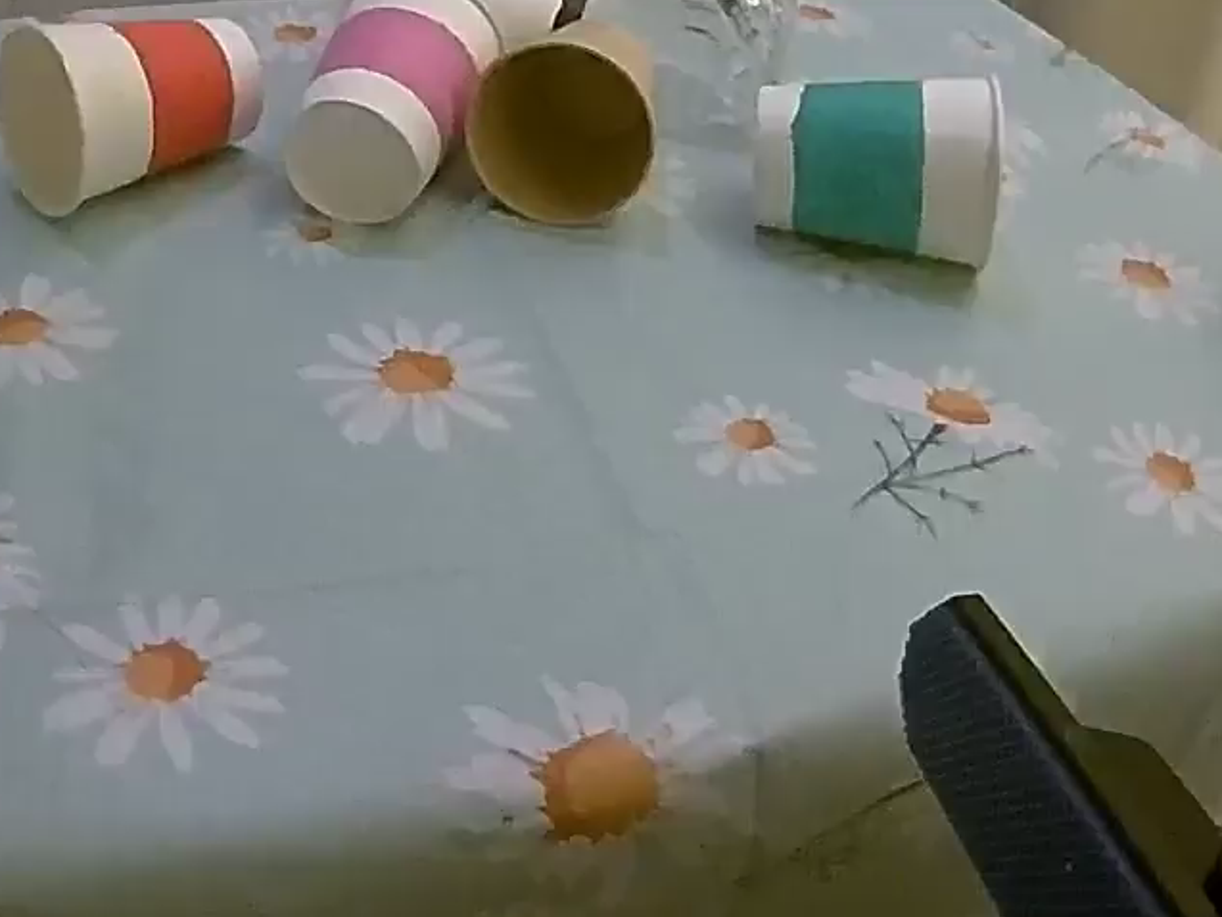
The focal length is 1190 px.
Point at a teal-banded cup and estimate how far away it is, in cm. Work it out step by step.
Position in the image: (877, 169)
Edge pixels: (877, 77), (877, 254)
Size in the image = 254 − 77 = 177 px
True size ≈ 6.5 cm
Distance from the camera = focal length × true size ÷ size in the image = 1190 × 6.5 ÷ 177 = 43.7 cm
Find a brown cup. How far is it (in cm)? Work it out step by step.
Position in the image: (561, 144)
Edge pixels: (561, 33), (561, 225)
Size in the image = 225 − 33 = 192 px
True size ≈ 7.2 cm
Distance from the camera = focal length × true size ÷ size in the image = 1190 × 7.2 ÷ 192 = 44.6 cm
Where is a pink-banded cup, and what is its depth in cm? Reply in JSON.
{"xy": [390, 117], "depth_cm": 41.3}
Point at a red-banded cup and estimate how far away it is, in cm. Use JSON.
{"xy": [125, 133], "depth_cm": 42.4}
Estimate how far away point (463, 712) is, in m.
0.258
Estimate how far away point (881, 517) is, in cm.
31.4
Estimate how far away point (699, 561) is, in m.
0.300
